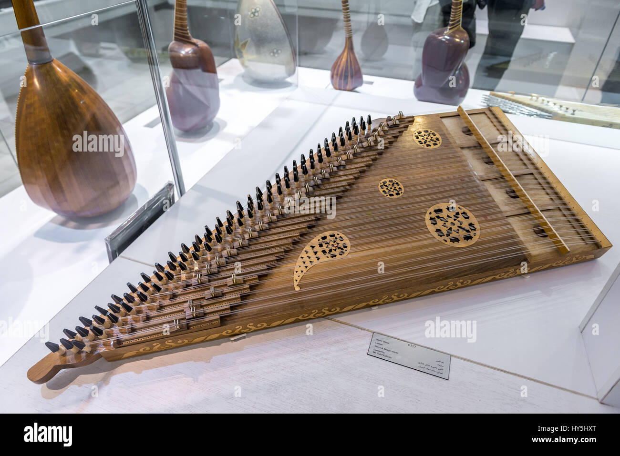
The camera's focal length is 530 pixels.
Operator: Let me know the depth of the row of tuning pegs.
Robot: 755 millimeters
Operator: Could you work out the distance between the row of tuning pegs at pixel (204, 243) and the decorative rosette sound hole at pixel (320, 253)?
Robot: 166 millimeters
